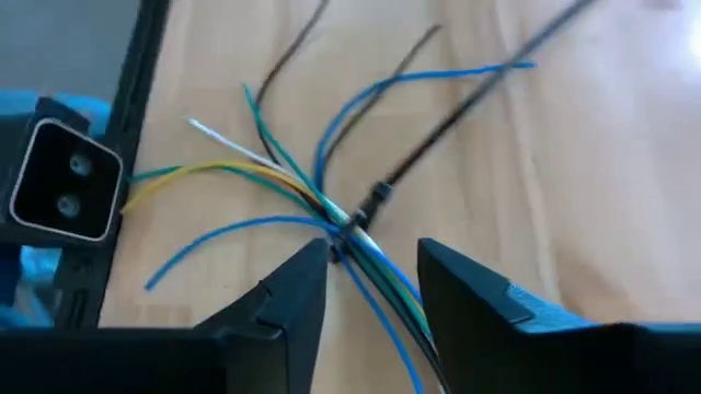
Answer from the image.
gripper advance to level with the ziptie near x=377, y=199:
6 cm.
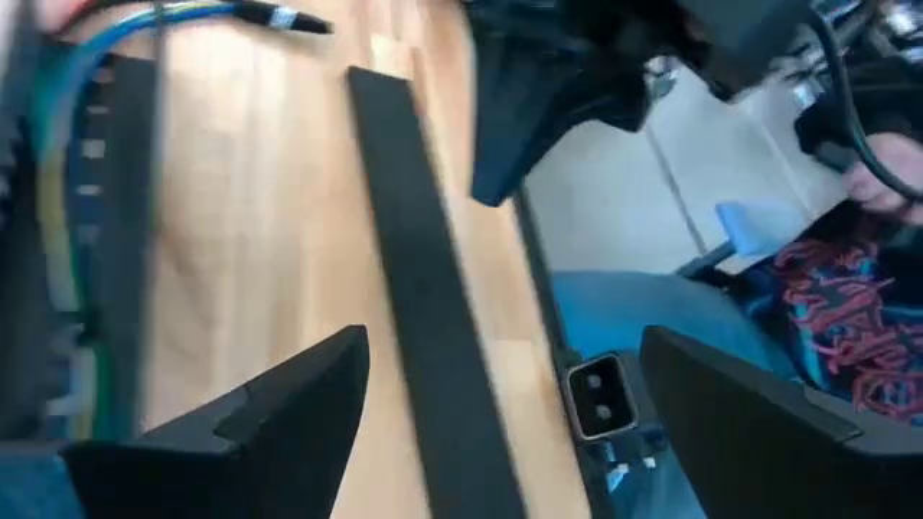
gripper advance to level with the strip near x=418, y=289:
17 cm.
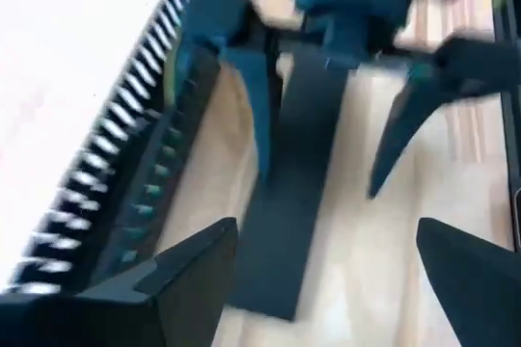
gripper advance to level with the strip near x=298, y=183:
13 cm.
